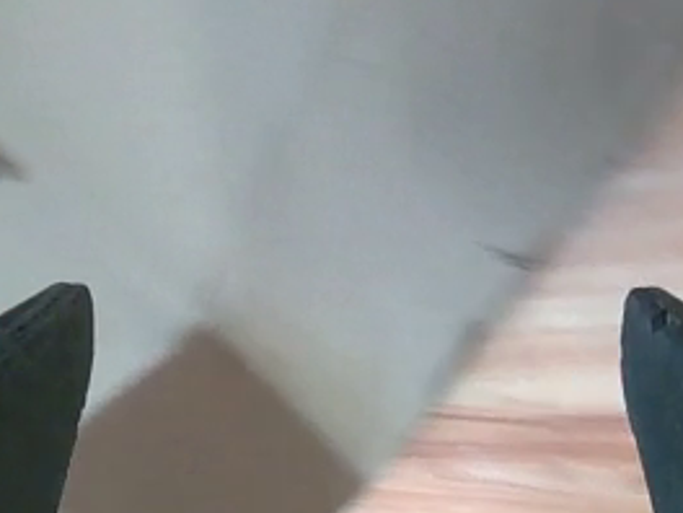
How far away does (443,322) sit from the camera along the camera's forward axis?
218 millimetres

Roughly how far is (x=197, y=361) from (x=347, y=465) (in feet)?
0.147

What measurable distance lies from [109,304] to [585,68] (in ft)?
0.478

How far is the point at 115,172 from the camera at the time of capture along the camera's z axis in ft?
0.814

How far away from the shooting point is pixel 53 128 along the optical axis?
0.252 metres

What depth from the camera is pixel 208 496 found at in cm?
23.5

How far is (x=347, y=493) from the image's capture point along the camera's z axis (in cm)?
25.2

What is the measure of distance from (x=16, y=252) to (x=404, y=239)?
12.2cm

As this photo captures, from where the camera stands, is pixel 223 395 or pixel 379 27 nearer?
pixel 379 27

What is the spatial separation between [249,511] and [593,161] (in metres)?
0.115

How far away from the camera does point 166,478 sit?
0.233 m

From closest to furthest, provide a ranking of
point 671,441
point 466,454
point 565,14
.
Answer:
point 671,441
point 565,14
point 466,454

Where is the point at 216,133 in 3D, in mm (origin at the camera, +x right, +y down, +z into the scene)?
(-28, -28, 227)

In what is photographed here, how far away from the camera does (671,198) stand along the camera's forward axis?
0.181 meters

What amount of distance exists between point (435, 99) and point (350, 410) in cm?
8.3

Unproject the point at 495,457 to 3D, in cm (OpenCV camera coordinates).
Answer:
(3.4, 4.4, 22.6)

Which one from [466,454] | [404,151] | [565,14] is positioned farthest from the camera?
[466,454]

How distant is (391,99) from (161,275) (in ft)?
0.279

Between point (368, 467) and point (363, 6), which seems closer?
point (363, 6)

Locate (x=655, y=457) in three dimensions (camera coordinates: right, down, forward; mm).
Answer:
(42, 27, 137)

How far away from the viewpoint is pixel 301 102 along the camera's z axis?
212 mm

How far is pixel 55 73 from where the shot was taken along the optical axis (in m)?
0.244

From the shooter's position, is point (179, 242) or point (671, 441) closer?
point (671, 441)
